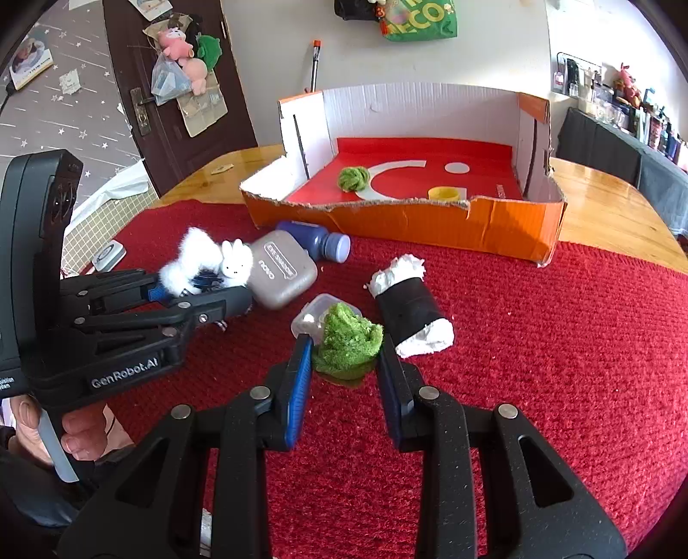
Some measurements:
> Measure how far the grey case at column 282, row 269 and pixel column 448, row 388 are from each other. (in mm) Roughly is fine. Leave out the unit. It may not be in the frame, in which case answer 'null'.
122
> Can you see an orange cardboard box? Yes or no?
yes
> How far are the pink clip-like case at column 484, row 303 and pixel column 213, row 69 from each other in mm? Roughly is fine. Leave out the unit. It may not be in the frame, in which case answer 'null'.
null
